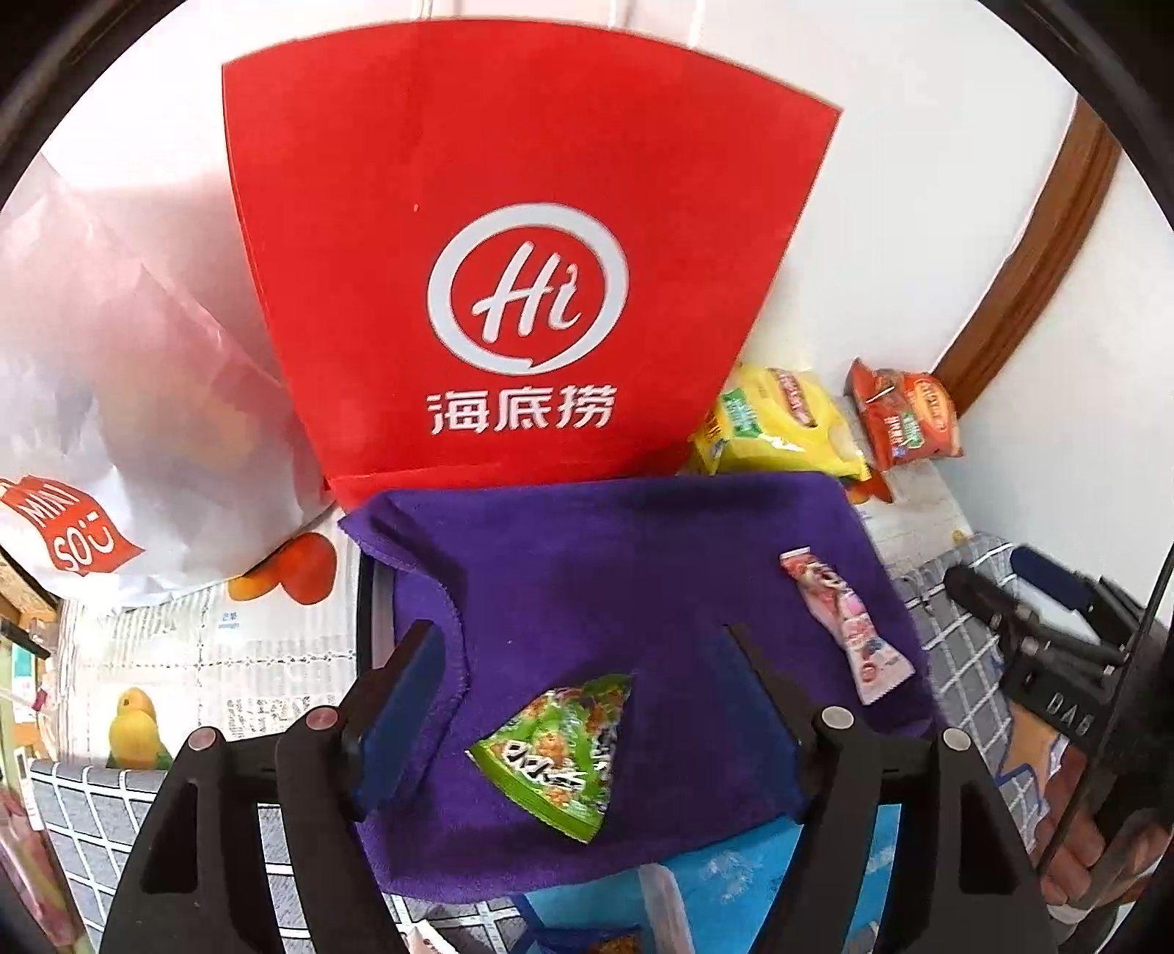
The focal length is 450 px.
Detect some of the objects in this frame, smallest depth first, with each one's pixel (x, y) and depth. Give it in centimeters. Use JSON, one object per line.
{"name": "red paper bag", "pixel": [481, 252], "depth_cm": 14.9}
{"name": "green snack packet", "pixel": [553, 759], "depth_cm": 17.8}
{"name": "pink snack packet", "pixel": [877, 667], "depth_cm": 22.7}
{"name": "purple cloth", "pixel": [530, 591], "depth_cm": 25.7}
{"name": "yellow snack bag", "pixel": [761, 418], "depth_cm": 31.7}
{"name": "red snack bag", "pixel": [906, 417], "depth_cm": 37.9}

